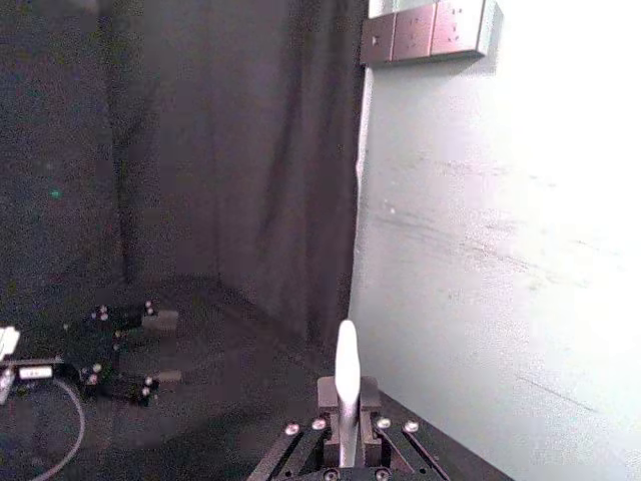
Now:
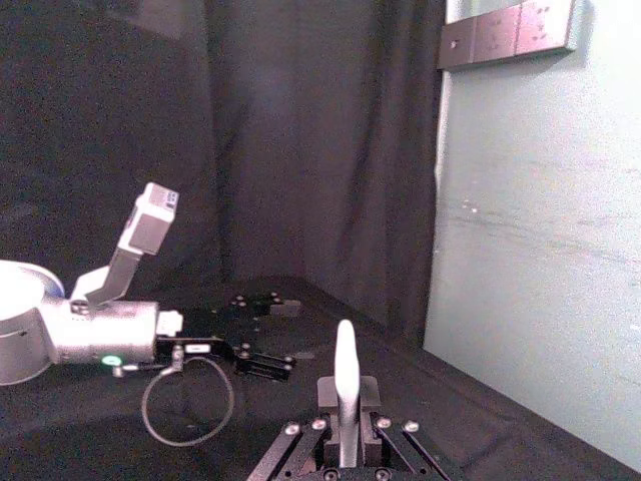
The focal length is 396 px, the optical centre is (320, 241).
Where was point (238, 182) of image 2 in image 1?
[141, 175]
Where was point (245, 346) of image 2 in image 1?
[96, 368]
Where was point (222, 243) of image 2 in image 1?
[123, 240]
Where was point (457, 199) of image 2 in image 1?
[377, 199]
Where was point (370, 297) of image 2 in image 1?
[288, 297]
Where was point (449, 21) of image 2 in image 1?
[370, 15]
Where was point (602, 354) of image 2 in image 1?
[505, 354]
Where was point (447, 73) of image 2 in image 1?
[368, 70]
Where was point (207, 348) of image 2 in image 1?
[49, 372]
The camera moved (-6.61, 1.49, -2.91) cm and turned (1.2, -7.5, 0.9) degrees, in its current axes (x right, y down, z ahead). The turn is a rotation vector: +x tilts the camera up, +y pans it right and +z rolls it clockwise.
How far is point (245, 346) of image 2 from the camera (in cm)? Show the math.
Same point in image 1: (96, 368)
Lens distortion: small
With the camera's turn undone = (96, 368) rotated by (-1.2, 7.5, -0.9) degrees = (161, 372)
Disparity in x = 161 - 245 = -84 px
Pixels from centre = 161 - 320 = -159 px
Depth = (focal length * move right - pixels from centre * move ahead) / disparity = (396 * (-6.61) - (-159) * (-2.91)) / (-84) = (-2617.56 - 462.69) / (-84) = -3080.25 / (-84) = 36.7 cm
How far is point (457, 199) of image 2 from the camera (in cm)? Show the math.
Same point in image 1: (377, 199)
Lens distortion: small
With the camera's turn undone = (377, 199) rotated by (-1.2, 7.5, -0.9) degrees = (430, 205)
Disparity in x = 430 - 457 = -27 px
Pixels from centre = 430 - 320 = 110 px
Depth = (focal length * move right - pixels from centre * move ahead) / disparity = (396 * (-6.61) - 110 * (-2.91)) / (-27) = (-2617.56 - (-320.1)) / (-27) = -2297.46 / (-27) = 85.1 cm
